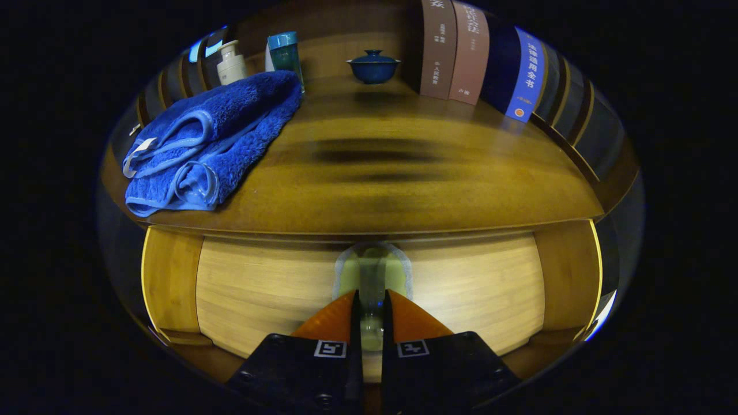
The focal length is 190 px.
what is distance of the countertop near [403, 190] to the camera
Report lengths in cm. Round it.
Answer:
10 cm.
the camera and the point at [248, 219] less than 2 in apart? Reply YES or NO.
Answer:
NO.
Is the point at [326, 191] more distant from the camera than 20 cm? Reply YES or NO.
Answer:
NO.
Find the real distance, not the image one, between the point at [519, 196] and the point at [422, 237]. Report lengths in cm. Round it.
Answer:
7 cm.
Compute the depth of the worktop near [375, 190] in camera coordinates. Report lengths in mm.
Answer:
96 mm.
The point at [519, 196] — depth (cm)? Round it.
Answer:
9 cm.
